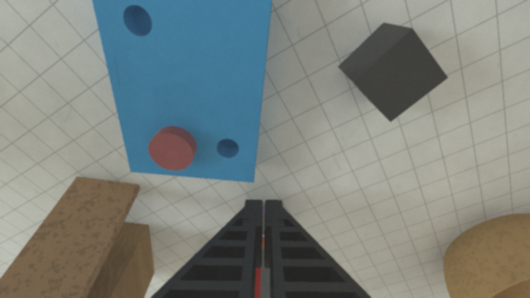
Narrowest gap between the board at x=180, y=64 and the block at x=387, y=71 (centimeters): 4
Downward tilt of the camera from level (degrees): 59
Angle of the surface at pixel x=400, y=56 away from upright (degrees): 90
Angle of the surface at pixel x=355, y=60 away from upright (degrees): 0
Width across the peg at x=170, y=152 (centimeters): 2
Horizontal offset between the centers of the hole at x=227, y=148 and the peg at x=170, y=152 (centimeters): 3
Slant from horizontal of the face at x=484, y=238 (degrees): 71
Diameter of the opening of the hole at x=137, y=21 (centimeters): 1
